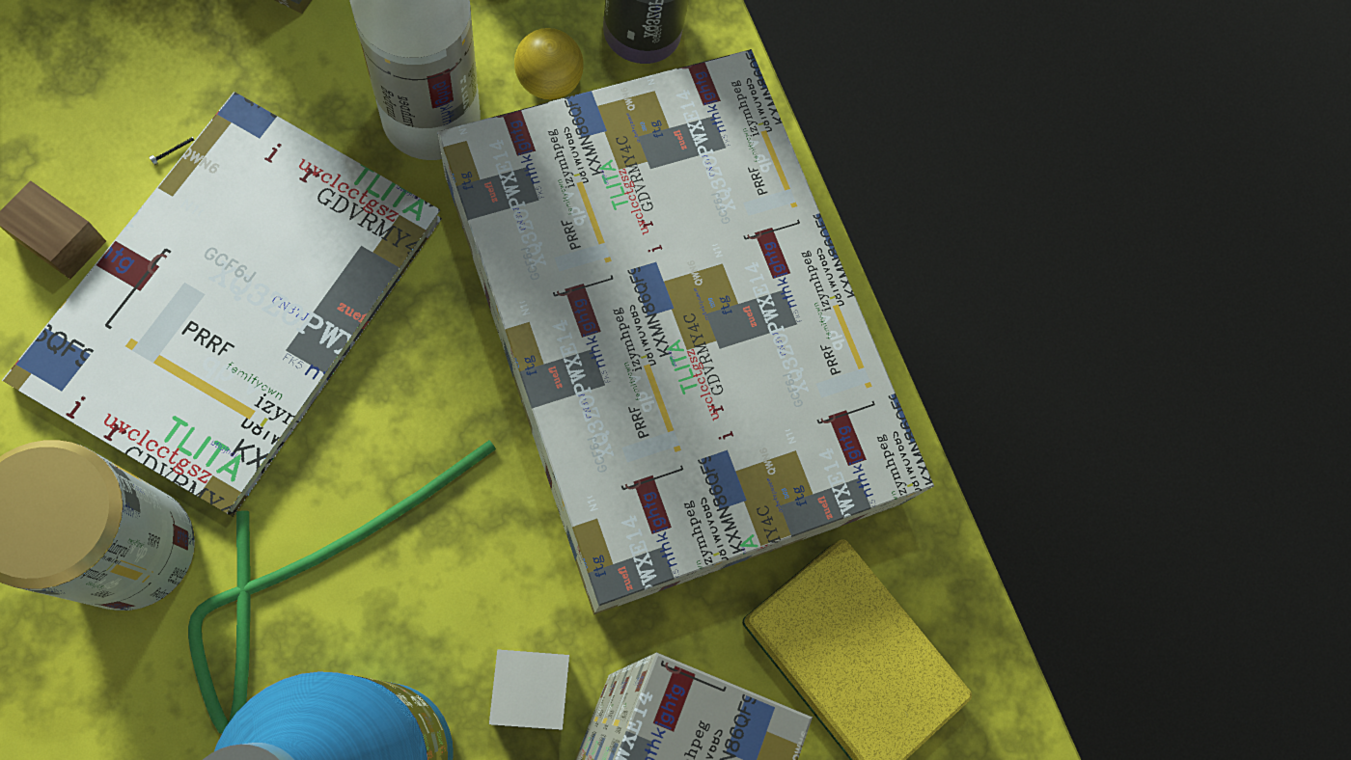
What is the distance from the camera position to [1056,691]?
1.376 metres

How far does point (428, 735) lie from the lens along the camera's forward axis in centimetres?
48.9

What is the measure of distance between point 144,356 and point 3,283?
0.320 ft

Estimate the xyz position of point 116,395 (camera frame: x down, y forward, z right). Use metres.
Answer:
(0.009, 0.623, -0.305)

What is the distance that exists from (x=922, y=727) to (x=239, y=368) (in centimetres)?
42.2

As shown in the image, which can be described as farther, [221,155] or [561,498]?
[221,155]

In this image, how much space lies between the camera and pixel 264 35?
2.321ft

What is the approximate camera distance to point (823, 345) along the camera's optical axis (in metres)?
0.632

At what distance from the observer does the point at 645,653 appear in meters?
0.631

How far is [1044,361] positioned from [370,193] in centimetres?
105.8

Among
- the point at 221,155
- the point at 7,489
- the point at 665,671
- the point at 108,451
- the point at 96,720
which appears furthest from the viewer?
the point at 221,155

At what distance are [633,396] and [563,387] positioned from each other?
0.038 meters

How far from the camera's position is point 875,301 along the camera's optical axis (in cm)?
70.7

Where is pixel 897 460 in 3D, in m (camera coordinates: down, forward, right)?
(0.044, 0.619, 0.120)

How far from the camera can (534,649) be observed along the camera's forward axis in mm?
625

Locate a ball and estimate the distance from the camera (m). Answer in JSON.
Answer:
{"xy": [548, 64], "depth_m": 0.681}

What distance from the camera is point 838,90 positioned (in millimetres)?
1570

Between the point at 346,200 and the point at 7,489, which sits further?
the point at 346,200
